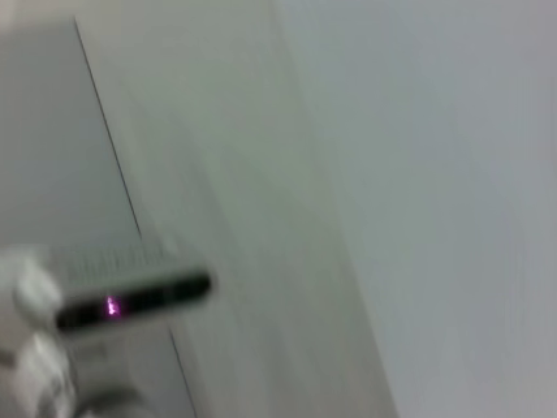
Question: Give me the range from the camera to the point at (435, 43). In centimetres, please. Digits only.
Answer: 66.8

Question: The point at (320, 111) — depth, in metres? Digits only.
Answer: 0.865

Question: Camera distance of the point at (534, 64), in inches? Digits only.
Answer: 22.8

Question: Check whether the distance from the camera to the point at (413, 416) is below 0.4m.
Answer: No.

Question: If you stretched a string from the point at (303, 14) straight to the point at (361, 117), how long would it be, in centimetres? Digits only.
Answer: 13.4

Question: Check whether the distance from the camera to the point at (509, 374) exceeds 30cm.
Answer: Yes.

